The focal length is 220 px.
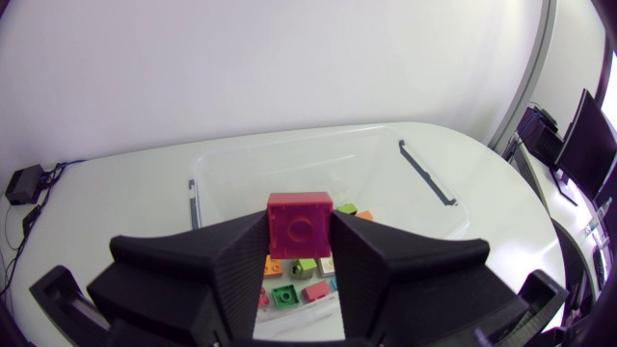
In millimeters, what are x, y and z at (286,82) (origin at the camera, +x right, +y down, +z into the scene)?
(-29, -175, 490)

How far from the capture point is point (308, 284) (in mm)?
287

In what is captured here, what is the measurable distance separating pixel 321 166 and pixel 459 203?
19.0 centimetres

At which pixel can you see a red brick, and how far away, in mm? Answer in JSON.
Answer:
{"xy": [300, 224], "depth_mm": 98}

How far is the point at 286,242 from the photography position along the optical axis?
9.9 cm

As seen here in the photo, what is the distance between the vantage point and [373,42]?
47.3 cm

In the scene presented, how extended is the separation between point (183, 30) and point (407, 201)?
50.1 centimetres

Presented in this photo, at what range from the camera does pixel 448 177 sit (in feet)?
1.619

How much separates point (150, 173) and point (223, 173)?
1.004ft

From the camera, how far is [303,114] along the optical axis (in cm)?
56.7

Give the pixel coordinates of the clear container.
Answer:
(423, 178)

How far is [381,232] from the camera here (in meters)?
0.064

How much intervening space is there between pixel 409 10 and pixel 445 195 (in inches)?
19.10

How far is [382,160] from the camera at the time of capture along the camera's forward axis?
0.321m

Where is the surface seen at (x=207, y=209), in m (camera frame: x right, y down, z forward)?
(-0.102, 0.058, 0.224)

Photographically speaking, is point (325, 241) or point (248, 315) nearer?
point (248, 315)

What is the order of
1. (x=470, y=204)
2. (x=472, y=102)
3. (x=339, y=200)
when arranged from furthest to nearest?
(x=472, y=102) > (x=470, y=204) > (x=339, y=200)

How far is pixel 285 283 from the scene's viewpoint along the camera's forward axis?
0.285 m

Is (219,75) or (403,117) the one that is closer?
(219,75)
